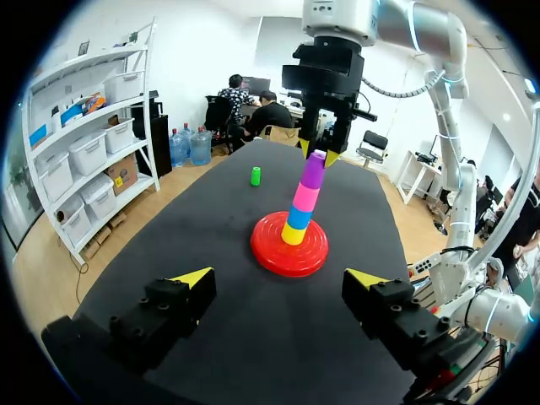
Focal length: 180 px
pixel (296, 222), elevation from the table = 8cm
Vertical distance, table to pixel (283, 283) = 0cm
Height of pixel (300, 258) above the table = 2cm
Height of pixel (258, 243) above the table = 2cm
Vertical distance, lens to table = 30cm
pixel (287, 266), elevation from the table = 2cm
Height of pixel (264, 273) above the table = 0cm
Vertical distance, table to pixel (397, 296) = 24cm
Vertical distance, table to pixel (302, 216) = 10cm
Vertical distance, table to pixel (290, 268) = 2cm
